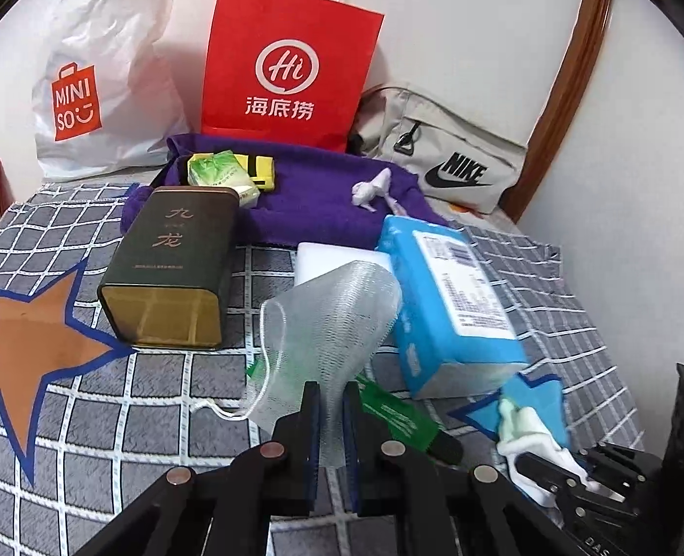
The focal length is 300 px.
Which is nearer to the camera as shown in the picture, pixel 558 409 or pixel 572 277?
pixel 558 409

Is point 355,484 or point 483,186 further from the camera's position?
point 483,186

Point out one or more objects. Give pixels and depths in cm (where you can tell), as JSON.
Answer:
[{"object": "white foam block", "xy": [329, 263]}, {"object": "orange star mat", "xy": [29, 347]}, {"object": "blue tissue pack", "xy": [447, 311], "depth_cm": 19.7}, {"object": "purple towel", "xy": [314, 203], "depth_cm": 35.8}, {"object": "white mesh pouch", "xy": [334, 317]}, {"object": "dark tea tin", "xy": [173, 269], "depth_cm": 15.1}]

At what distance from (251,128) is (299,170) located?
3.90 inches

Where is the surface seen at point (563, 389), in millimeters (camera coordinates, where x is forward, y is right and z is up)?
(247, 246, -111)

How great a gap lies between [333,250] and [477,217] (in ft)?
1.30

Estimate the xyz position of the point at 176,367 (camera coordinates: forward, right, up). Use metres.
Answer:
(0.170, -0.109, -0.056)

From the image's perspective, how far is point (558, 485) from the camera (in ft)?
0.41

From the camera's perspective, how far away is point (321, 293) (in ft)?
0.41

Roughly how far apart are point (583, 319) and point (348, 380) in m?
0.48

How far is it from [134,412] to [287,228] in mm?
196

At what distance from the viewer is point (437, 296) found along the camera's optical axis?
0.21 metres

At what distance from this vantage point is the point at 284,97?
1.200 ft

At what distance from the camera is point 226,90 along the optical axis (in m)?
0.34

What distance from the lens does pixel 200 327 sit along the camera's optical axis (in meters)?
0.17

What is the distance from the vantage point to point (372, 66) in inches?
17.84

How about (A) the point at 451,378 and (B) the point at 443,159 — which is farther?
(B) the point at 443,159

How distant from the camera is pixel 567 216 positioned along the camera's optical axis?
55.3cm
